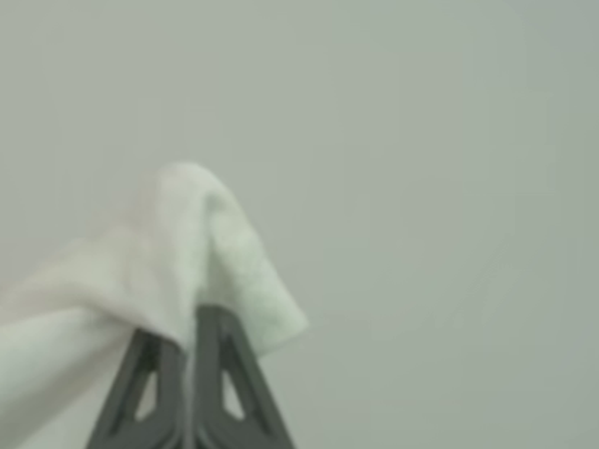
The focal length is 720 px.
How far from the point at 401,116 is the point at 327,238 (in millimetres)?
62

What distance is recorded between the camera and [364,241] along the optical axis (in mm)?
336

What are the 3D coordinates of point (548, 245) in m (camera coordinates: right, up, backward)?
(0.113, -0.011, -0.347)

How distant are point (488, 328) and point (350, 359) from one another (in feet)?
0.216

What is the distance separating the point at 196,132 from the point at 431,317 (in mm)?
140

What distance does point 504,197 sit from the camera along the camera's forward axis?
0.341m

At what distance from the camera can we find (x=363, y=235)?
33.6cm

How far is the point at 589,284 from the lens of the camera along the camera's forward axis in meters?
0.352

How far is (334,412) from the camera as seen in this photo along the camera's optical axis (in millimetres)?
349

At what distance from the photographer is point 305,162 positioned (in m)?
0.326

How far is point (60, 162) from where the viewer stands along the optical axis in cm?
31.4

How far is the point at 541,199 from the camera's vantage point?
343 millimetres

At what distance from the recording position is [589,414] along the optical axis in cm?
36.4

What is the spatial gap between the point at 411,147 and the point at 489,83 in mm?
42

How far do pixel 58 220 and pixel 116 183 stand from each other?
33mm

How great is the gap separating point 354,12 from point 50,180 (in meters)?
0.153

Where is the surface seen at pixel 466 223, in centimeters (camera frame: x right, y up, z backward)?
(7.5, 0.0, -34.1)

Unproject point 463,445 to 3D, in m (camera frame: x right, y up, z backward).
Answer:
(0.081, -0.110, -0.360)
